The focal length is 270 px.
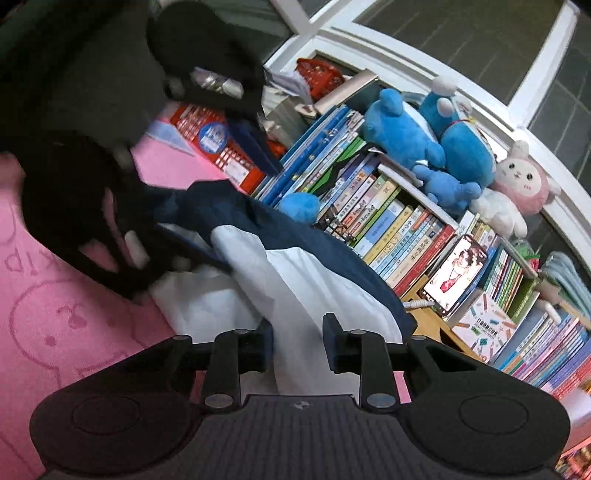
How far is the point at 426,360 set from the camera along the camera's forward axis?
0.072m

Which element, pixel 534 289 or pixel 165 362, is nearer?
pixel 165 362

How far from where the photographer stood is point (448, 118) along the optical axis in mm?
459

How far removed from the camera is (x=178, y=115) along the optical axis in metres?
0.636

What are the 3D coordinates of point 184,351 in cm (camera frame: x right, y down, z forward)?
(-3.7, 3.1, 7.7)

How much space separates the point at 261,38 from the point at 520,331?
1059 mm

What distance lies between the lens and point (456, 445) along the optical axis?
36 mm

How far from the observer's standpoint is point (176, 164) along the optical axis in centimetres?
43.0

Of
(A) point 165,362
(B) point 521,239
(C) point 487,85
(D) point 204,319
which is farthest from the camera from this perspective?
(C) point 487,85

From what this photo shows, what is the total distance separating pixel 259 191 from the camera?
1.847 ft

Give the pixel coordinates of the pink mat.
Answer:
[55,332]

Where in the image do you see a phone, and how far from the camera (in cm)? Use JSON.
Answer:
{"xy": [454, 273], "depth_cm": 47.3}

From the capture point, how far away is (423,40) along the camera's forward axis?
68.4 cm

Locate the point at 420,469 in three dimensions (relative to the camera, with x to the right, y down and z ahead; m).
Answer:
(0.021, 0.038, 0.033)

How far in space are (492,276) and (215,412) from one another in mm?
594

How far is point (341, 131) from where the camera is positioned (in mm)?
513

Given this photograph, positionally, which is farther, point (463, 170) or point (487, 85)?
point (487, 85)

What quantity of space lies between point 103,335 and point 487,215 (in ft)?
2.052

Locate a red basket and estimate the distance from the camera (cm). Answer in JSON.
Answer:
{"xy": [222, 148], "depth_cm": 58.5}

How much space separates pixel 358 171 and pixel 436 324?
13.08 inches
